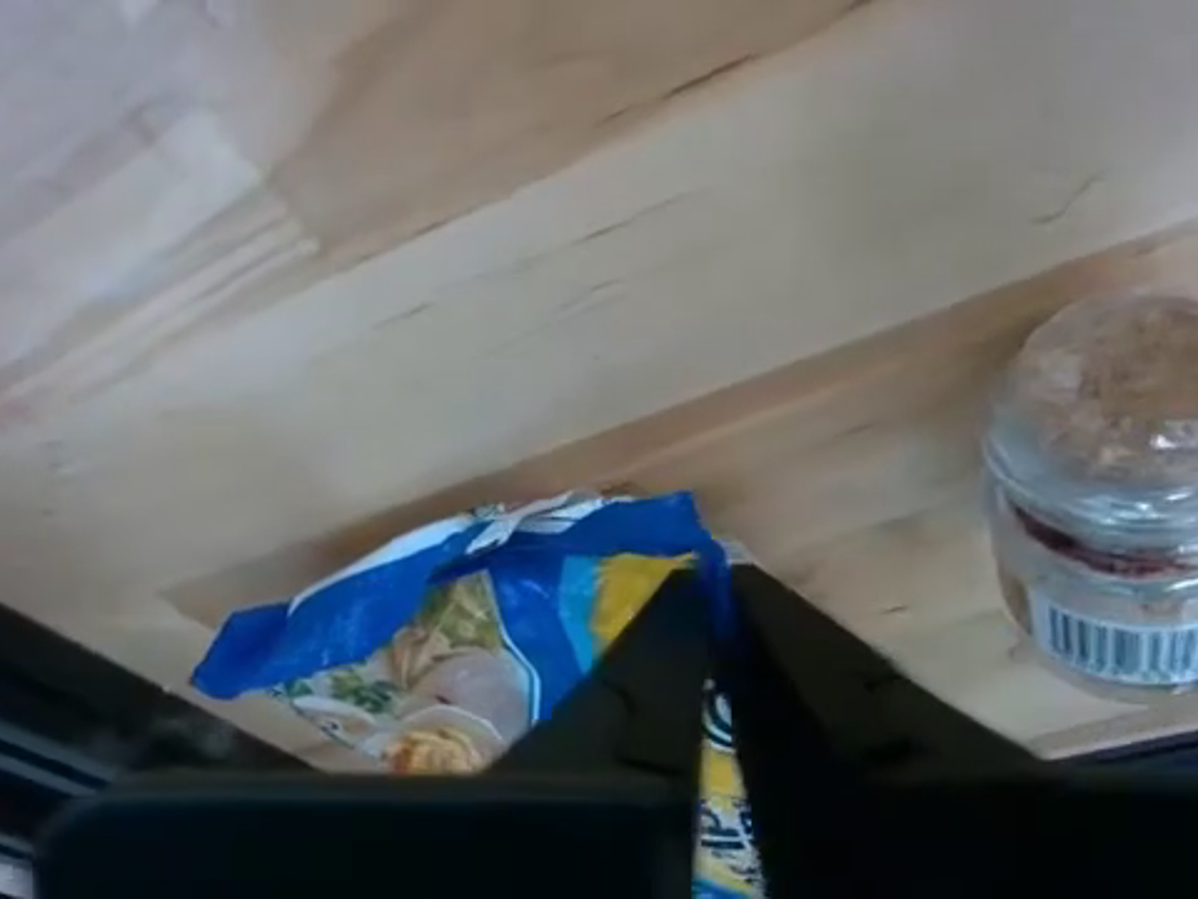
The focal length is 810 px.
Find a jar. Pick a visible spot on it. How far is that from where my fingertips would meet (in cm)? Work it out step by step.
Where the fingertips would meet: at (713, 598), depth ≈ 11.0 cm
Jar: at (1156, 433), depth ≈ 9.6 cm
Forward = object depth - fingertip depth = 9.6 - 11.0 = -1.4 cm
Right of the fingertips ≈ 5.2 cm
Down from the fingertips ≈ -2.2 cm
Total distance = √(forward² + right² + down²) = √((-1.4)² + 5.2² + (-2.2)²) = 5.8 cm
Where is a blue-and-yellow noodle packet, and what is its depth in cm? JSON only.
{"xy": [435, 648], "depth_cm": 13.6}
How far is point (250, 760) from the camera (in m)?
0.205
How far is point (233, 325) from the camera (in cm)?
11.3
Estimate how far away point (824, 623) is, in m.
0.086
